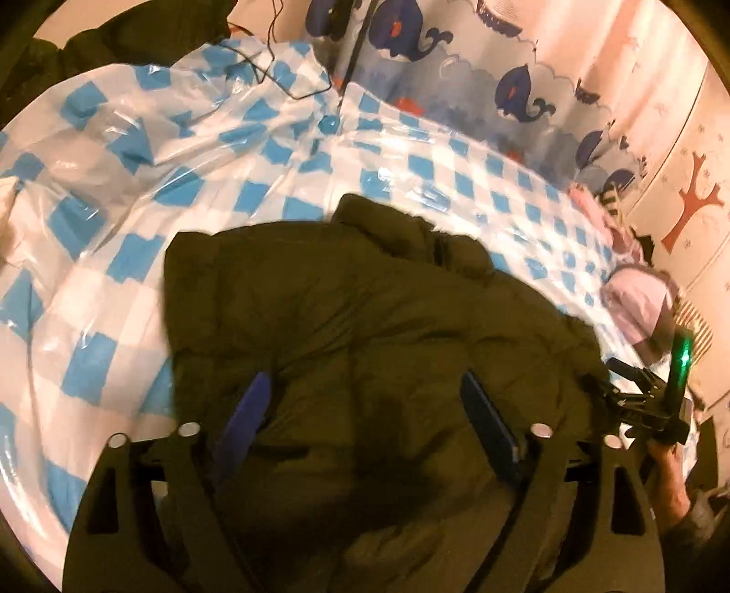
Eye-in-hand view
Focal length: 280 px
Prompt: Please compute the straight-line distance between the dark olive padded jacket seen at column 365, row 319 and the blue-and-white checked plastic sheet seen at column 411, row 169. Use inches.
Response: 15.3 inches

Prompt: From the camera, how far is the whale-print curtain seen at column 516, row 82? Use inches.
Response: 24.7 inches

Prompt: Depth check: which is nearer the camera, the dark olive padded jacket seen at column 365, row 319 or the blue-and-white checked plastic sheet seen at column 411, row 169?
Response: the dark olive padded jacket

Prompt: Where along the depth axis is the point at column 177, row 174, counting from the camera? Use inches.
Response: 10.0 inches

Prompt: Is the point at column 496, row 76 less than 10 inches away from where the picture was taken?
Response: no

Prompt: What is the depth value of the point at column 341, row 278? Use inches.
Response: 9.3 inches

